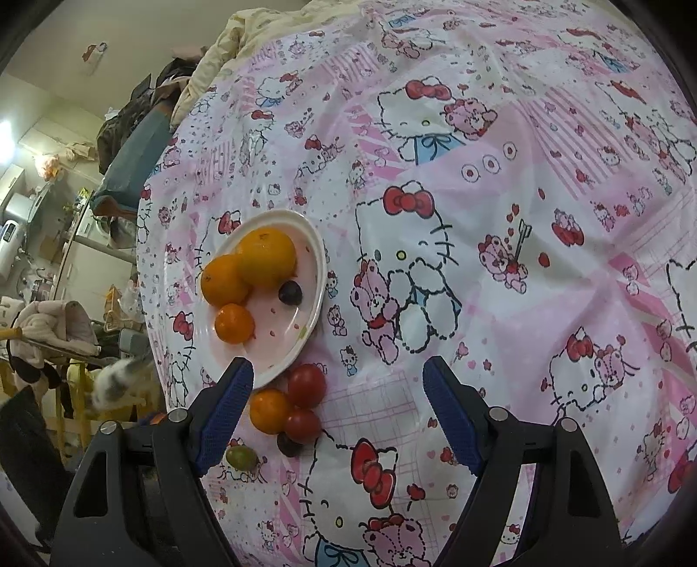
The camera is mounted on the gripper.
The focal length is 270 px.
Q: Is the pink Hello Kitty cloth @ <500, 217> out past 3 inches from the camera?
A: Yep
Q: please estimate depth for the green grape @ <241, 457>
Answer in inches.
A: About 8.7 inches
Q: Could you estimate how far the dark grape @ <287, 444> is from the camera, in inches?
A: About 8.1 inches
